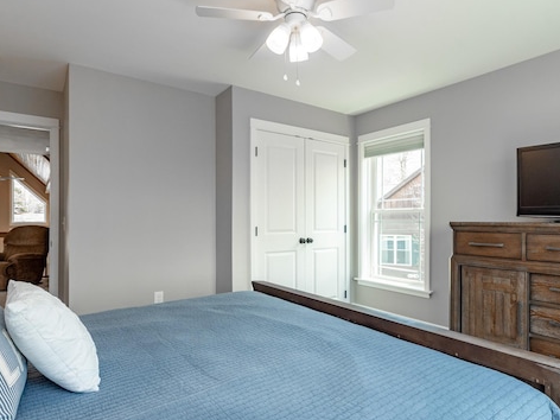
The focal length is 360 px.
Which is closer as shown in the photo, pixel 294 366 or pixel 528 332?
pixel 294 366

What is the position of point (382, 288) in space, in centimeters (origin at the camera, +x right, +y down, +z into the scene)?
(119, 91, 408)

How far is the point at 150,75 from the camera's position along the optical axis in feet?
11.1

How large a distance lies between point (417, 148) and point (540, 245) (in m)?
1.80

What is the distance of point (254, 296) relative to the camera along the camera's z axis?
2.28 meters

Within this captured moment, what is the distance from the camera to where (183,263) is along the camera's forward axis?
367 centimetres

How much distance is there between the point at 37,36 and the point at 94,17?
0.58 meters

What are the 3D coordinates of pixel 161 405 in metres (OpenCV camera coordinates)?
(-0.31, 0.52, 0.96)

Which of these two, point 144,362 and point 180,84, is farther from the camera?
point 180,84

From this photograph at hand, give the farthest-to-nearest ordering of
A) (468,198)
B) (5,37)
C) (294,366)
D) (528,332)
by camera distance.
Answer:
(468,198) → (5,37) → (528,332) → (294,366)

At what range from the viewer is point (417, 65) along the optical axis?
304 cm

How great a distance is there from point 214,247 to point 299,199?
3.45ft

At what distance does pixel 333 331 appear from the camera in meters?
1.54

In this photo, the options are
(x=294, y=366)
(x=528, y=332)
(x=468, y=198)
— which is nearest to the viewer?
(x=294, y=366)

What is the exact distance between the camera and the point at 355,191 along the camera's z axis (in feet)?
14.7

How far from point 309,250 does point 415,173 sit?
1452 mm

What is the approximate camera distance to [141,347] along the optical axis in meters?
1.42

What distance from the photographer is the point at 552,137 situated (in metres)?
2.72

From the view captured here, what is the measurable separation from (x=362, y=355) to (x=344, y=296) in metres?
3.18

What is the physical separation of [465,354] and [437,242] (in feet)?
8.05

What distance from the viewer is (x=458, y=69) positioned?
309 cm

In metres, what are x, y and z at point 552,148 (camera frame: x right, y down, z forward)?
(1.97, -0.44, 2.51)

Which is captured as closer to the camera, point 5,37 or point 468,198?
point 5,37
